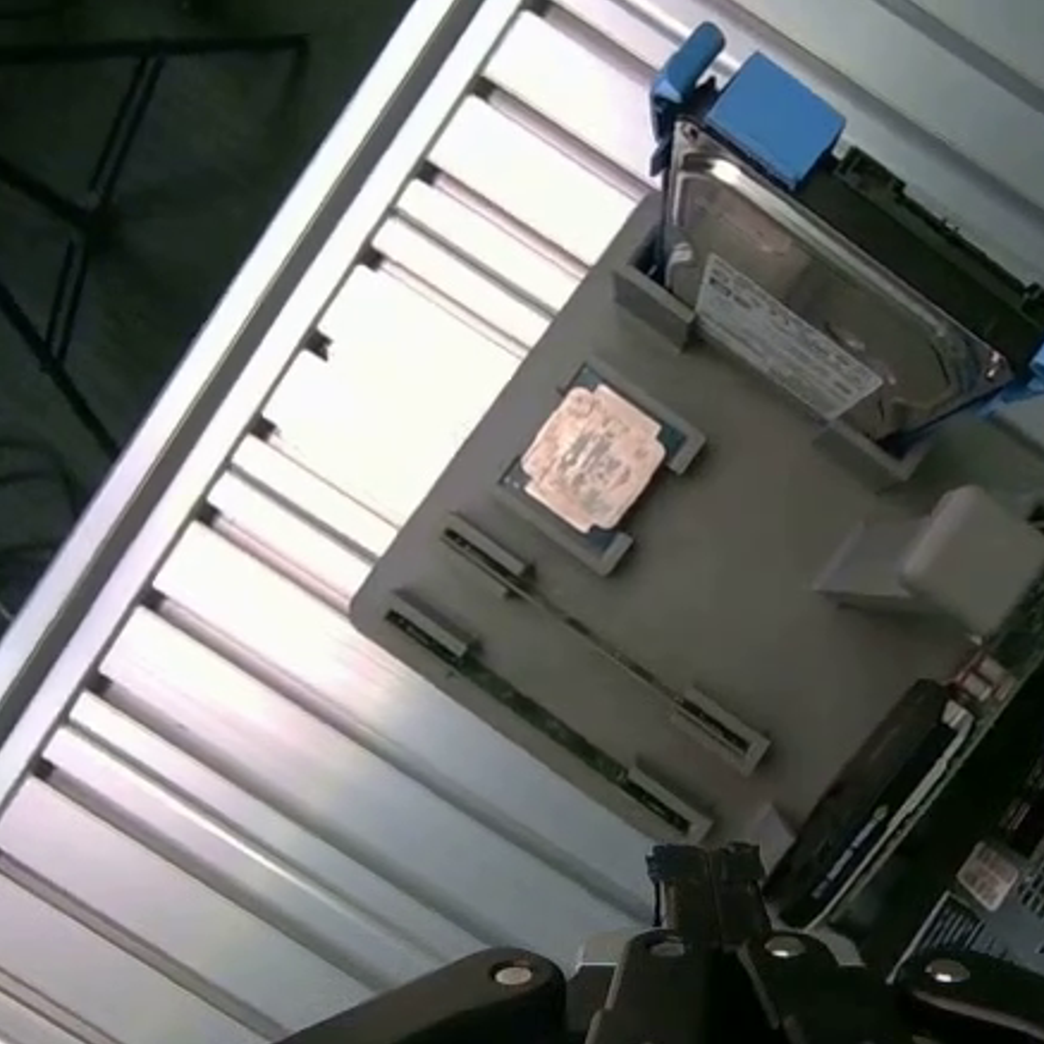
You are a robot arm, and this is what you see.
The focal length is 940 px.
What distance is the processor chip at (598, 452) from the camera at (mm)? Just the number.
350
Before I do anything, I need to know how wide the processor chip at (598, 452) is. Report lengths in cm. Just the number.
4.3
